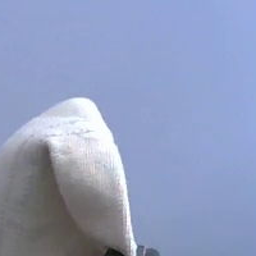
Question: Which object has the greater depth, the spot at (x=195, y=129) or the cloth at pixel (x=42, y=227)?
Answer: The spot at (x=195, y=129).

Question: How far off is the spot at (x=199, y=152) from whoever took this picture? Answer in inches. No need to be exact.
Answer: 35 in.

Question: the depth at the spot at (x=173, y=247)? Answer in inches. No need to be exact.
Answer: 39 in.

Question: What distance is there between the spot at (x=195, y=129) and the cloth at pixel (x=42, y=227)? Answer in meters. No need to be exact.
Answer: 0.73 m.

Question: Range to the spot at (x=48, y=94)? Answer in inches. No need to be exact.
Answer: 30 in.

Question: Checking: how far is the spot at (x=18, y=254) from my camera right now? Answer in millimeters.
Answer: 147 mm.

